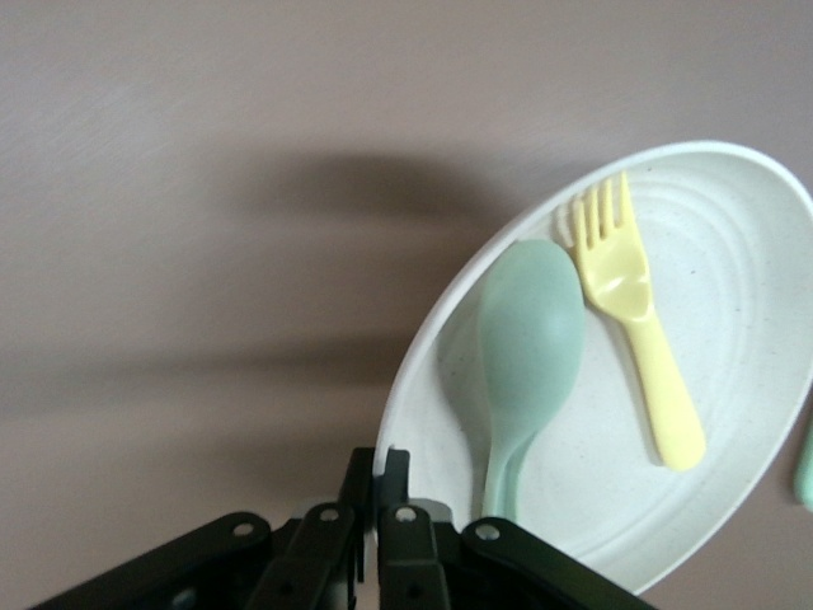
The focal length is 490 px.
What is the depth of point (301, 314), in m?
0.249
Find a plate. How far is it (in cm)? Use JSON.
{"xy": [724, 215], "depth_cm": 17.4}
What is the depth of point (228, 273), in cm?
23.4
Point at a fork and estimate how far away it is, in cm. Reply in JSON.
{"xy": [611, 254], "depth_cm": 16.8}
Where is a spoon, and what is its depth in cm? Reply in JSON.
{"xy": [531, 304], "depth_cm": 15.1}
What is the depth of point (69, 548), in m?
0.252
